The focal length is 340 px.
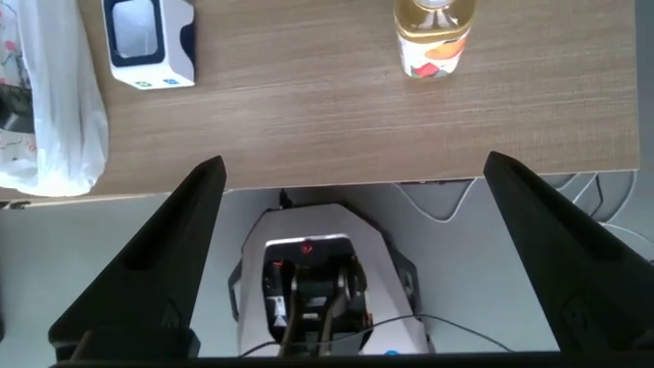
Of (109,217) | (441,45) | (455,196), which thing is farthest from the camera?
(109,217)

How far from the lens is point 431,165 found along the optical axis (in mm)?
390

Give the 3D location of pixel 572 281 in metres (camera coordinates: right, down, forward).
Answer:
(0.057, 0.023, 0.076)

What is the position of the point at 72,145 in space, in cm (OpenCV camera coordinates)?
(-35.0, -5.2, 45.6)

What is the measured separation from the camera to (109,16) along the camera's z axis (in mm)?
424

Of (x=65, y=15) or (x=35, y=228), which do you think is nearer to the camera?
(x=65, y=15)

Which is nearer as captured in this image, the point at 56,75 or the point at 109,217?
the point at 56,75

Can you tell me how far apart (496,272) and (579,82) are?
34.12 inches

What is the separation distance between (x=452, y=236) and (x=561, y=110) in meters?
0.808

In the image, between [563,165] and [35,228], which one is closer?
[563,165]

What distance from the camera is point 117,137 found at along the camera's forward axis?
0.506 metres

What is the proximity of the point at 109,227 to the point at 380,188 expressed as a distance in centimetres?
119.7

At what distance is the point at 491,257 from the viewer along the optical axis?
107.2cm

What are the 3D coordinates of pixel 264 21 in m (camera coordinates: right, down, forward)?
(-0.082, -0.213, 0.438)

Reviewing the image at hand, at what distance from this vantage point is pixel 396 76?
39.4 cm

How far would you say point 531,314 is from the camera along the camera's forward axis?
1039mm

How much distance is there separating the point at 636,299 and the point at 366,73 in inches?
14.70

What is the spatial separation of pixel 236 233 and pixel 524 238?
1.243 meters

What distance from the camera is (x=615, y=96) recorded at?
34.2 centimetres

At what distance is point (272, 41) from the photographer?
43.6 cm

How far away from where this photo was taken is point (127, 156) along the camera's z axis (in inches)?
19.77

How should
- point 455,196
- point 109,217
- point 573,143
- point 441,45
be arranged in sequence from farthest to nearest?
point 109,217, point 455,196, point 573,143, point 441,45

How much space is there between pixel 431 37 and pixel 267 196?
1.030 meters
